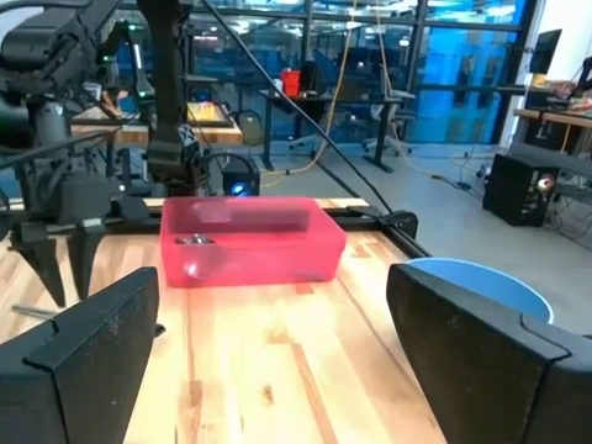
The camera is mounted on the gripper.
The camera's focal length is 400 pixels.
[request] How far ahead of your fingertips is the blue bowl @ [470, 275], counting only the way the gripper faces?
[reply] About 0.318 m, forward only.
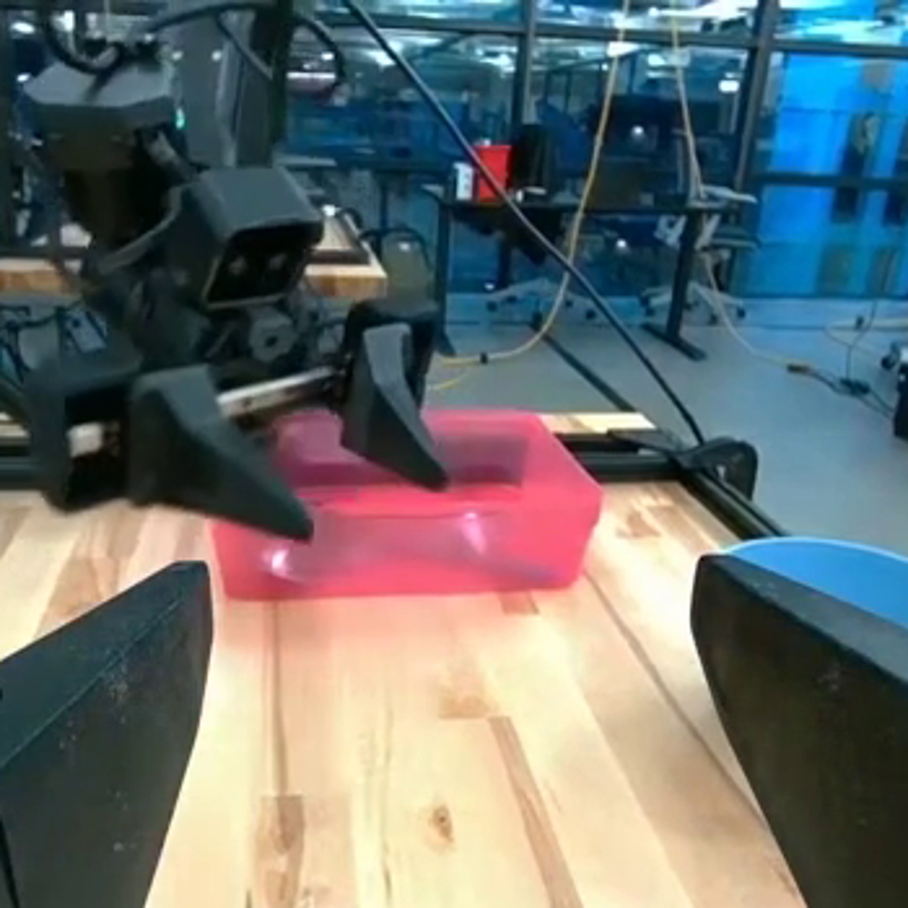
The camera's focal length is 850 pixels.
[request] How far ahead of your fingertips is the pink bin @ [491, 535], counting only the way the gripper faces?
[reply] About 0.393 m, forward only.
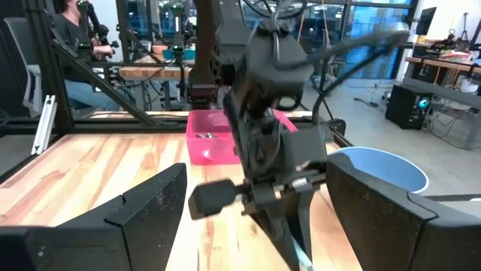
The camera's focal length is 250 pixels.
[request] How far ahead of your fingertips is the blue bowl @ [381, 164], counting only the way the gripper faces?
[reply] About 0.316 m, forward only.
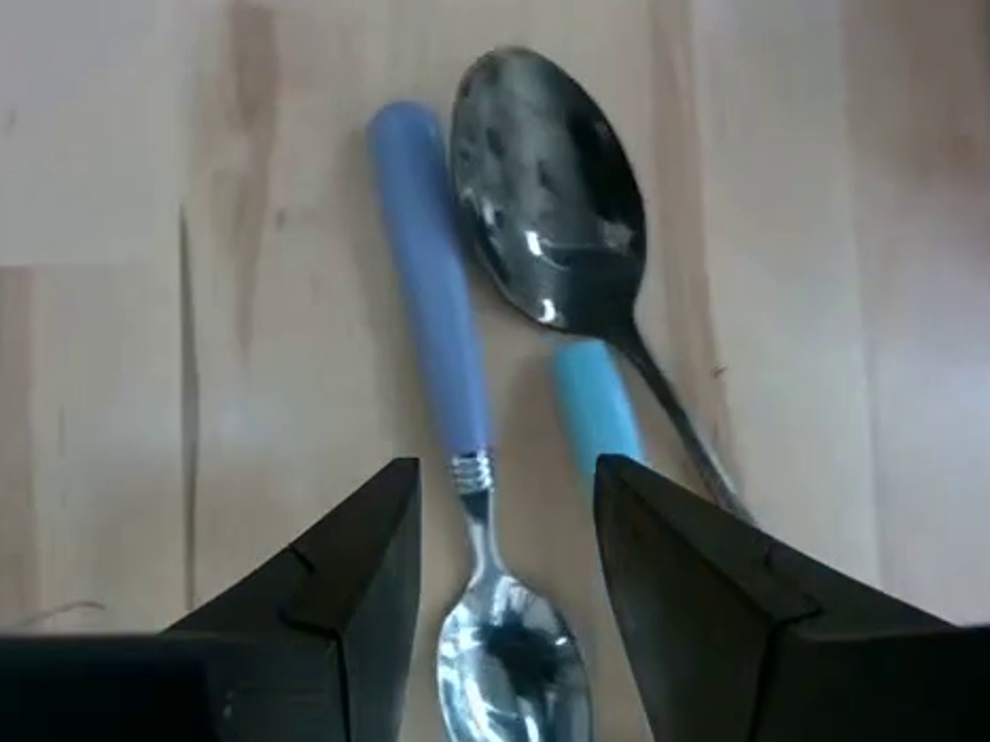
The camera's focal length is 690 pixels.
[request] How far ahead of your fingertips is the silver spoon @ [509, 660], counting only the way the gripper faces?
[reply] About 0.027 m, forward only.
